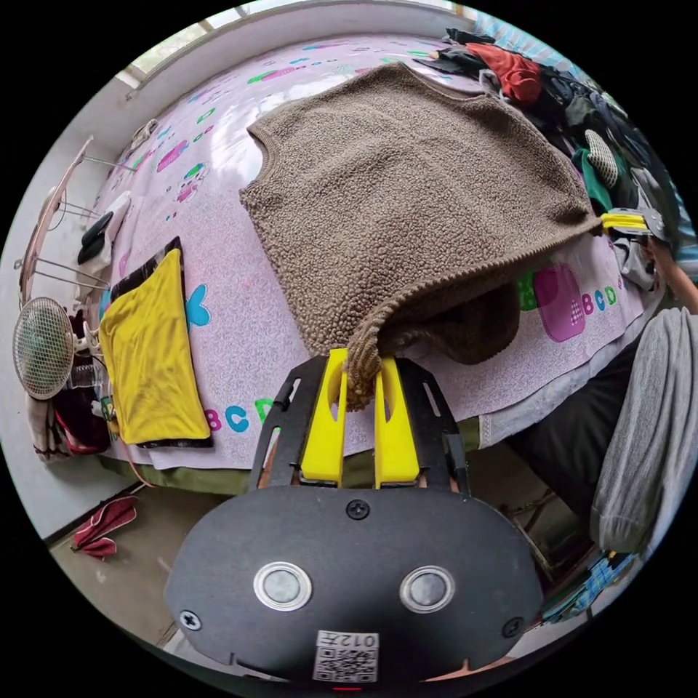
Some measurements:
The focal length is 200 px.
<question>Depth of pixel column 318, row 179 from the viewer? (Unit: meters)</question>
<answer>0.234 meters.</answer>
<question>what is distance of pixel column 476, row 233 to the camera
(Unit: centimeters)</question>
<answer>Around 21.7 centimeters.</answer>
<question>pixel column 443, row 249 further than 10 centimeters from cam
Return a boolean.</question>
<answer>true</answer>
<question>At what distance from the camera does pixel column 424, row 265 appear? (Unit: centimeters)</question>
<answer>Its depth is about 21.8 centimeters.</answer>
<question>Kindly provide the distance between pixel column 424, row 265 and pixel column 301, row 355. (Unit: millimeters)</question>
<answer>About 183 millimeters apart.</answer>
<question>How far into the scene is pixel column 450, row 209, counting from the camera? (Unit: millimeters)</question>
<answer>The camera is 222 millimeters from pixel column 450, row 209.</answer>
